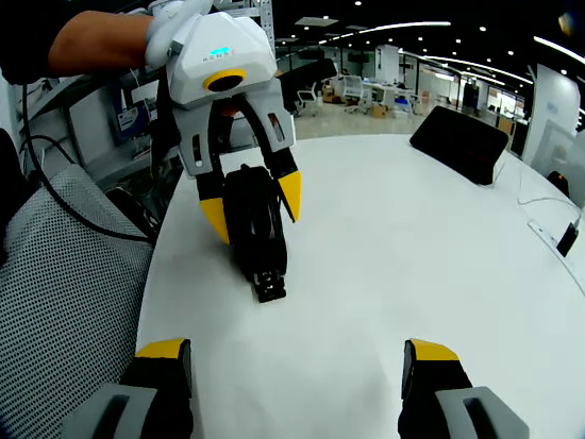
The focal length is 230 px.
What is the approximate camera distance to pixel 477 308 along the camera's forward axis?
0.149 metres

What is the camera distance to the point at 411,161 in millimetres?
414

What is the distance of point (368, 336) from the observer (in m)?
0.150

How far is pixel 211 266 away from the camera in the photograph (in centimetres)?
22.0

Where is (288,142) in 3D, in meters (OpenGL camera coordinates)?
(-0.003, 0.067, -0.189)

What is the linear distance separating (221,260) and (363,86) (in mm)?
4614

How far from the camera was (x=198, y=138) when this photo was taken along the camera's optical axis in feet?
0.577

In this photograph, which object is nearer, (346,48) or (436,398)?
(436,398)

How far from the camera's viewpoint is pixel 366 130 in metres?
2.960

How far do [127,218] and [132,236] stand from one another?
0.036m

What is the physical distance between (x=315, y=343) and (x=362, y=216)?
0.170 metres

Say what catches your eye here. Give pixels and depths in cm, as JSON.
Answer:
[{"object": "black rubber-cased tape measure", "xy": [257, 243], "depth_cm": 18.3}]

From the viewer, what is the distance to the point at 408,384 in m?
0.070

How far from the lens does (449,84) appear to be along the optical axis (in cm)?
372.8

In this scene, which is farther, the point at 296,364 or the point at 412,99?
the point at 412,99

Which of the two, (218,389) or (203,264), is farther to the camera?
(203,264)

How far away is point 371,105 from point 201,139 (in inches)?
172.51

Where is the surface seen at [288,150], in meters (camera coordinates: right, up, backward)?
(-0.003, 0.062, -0.194)
